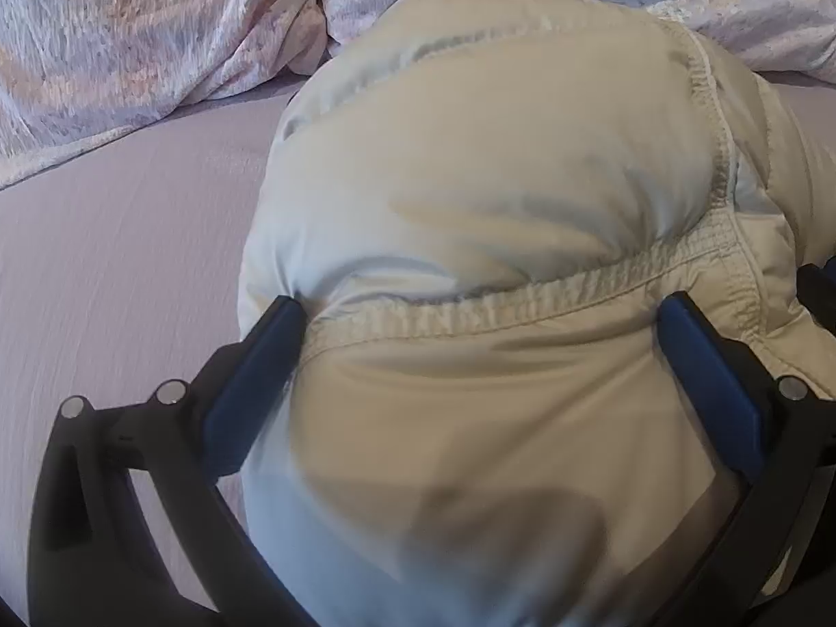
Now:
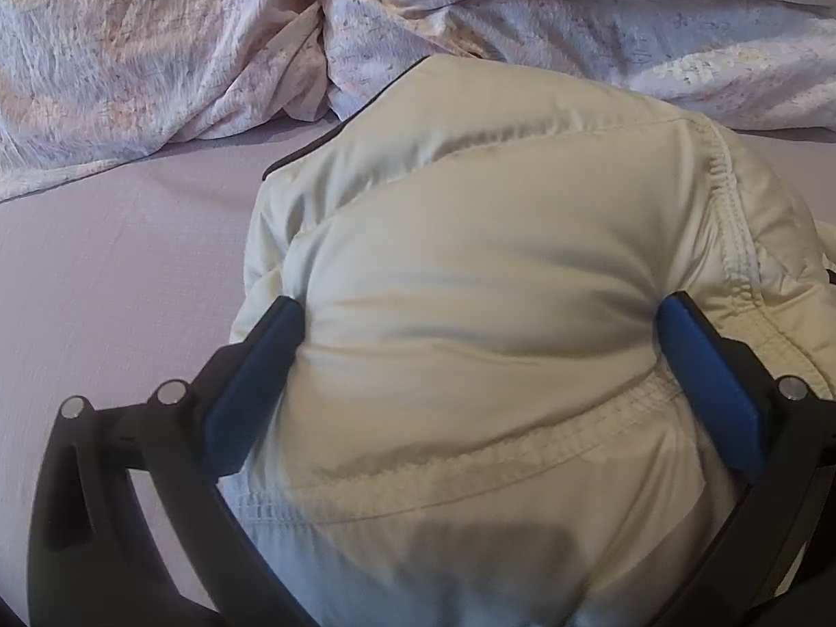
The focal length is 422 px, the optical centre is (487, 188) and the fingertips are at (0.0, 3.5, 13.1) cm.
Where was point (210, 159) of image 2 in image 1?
[221, 115]
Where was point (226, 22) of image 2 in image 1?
out of view
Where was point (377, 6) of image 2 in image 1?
out of view
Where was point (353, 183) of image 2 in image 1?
[344, 87]
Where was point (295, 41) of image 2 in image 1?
[297, 2]
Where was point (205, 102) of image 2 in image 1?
[215, 63]
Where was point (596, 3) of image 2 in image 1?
out of view
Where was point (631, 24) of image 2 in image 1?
out of view
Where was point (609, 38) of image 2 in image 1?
out of view
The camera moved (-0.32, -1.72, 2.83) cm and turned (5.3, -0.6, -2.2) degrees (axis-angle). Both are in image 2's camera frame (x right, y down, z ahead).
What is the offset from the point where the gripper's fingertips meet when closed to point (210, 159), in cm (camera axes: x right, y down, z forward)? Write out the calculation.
Same point in image 1: (221, 115)
Lens distortion: large, but it mostly cancels out here
Without the rotation = (221, 115) rotated by (-5.3, 0.6, 2.2) degrees = (233, 145)
Disparity in x = 233 - 210 = 23 px
Pixels from centre = 233 - 487 = -254 px
Depth = (focal length * move right - pixels from centre * move ahead) / disparity = (422 * (-0.32) - (-254) * 2.83) / 23 = (-135.04 - (-718.82)) / 23 = 583.78 / 23 = 25.4 cm
Right of the camera ~ -19.8 cm
Down from the camera ~ -2.0 cm
From the fingertips = (right, down, depth) - fingertips = (-19.8, -2.0, 25.4) - (0.0, 3.5, 13.1) = (-19.8, -5.5, 12.3) cm
Between the fingers? no
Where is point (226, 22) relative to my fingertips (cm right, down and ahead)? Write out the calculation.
Same point in image 1: out of view, so can't triangulate
Depth ~ 23.0 cm
Right of the camera ~ -17.7 cm
Down from the camera ~ -11.2 cm
From the fingertips = (right, down, depth) - fingertips = (-17.7, -11.2, 23.0) - (0.0, 3.5, 13.1) = (-17.7, -14.7, 9.9) cm
Between the fingers? no
